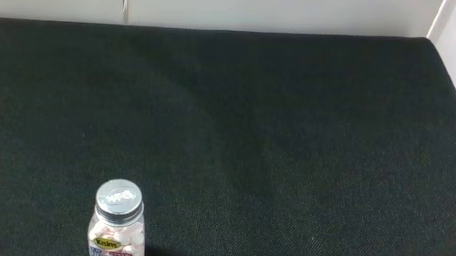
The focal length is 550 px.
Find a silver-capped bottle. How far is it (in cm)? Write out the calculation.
Location: (118, 231)
Endpoints: (88, 230), (144, 230)
Size in pixels = 144 - 88 = 56 px
Actual size ≈ 3.9 cm
Depth = focal length · actual size / size in pixels = 550 · 3.9 / 56 = 38.3 cm
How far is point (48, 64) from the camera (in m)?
0.583
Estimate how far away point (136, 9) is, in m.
0.668
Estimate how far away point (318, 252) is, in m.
0.459
